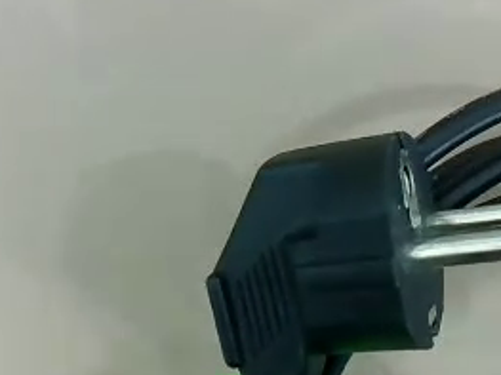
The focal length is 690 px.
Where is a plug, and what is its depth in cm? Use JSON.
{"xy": [340, 248], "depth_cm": 11.1}
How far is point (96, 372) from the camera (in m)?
0.18
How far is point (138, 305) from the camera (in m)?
0.17
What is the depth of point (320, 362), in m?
0.12
